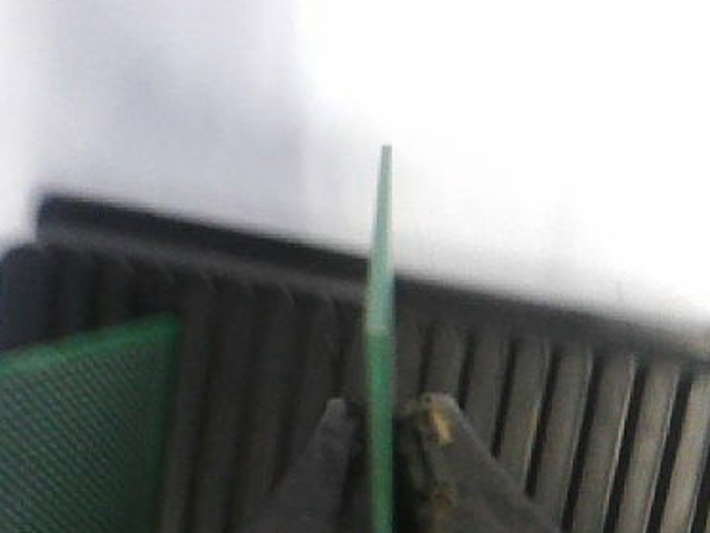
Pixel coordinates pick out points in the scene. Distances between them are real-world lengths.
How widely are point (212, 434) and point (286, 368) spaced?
2.3 centimetres

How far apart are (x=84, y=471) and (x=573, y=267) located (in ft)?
0.416

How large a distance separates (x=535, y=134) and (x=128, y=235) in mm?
108

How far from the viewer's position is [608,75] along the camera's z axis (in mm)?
236

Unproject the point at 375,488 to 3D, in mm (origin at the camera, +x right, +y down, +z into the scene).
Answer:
(2, 22, 91)

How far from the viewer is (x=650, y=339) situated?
217mm

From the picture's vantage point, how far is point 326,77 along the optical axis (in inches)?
9.57

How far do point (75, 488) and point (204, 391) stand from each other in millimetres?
35

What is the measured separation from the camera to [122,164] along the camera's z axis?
249mm

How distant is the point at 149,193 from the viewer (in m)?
0.249

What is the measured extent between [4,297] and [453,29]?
0.415 ft

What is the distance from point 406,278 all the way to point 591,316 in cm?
4.6

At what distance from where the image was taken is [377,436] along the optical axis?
0.328 ft

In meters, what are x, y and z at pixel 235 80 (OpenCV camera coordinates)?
(-0.031, -0.048, 0.245)

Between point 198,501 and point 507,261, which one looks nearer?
point 198,501

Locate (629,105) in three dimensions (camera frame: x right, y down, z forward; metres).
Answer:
(0.070, -0.041, 0.236)

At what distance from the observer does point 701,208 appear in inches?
9.27

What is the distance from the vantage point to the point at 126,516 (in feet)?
0.692

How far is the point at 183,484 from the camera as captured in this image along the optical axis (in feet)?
0.710

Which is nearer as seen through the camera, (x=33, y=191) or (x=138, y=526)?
(x=138, y=526)

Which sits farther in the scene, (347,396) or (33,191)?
(33,191)
